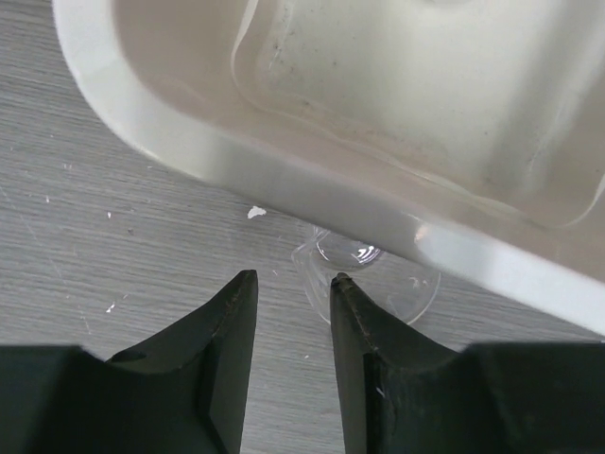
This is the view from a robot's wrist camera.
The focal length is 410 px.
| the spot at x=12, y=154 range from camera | 22.0 cm |
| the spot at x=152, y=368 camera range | 6.5 cm |
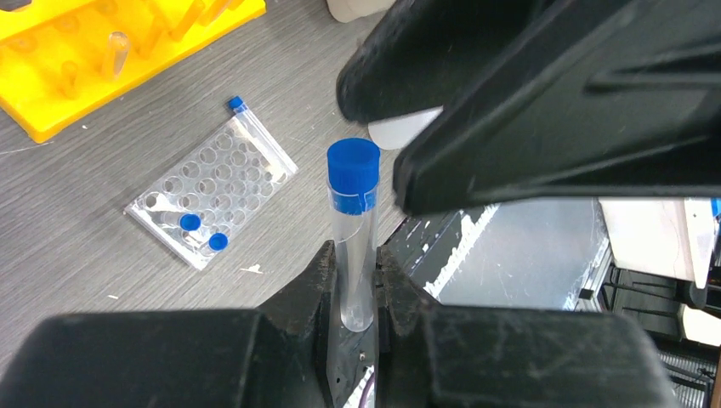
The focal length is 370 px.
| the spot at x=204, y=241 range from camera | 33.3 cm |
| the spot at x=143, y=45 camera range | 29.8 cm |
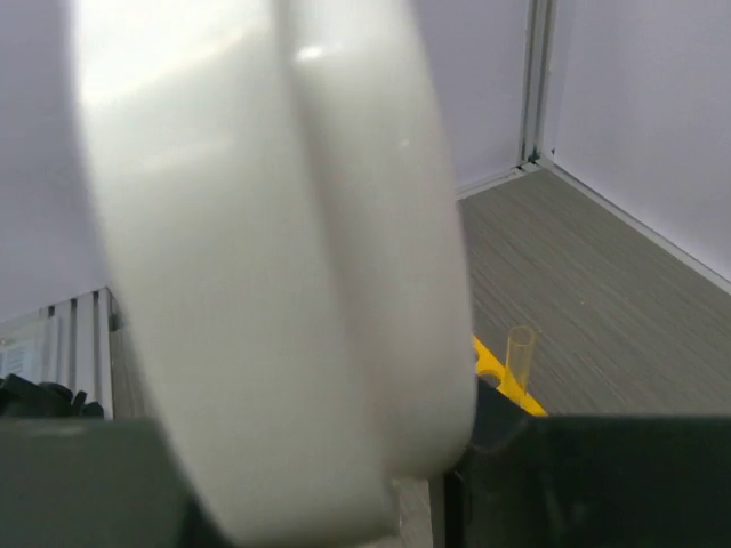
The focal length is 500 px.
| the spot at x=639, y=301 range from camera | 57.0 cm |
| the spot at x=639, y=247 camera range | 63.7 cm |
